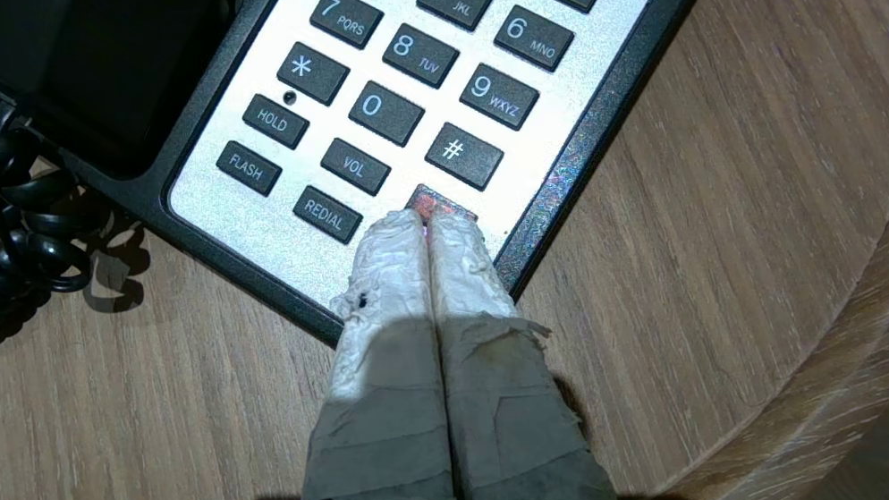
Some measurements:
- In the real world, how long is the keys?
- 1.5 centimeters.
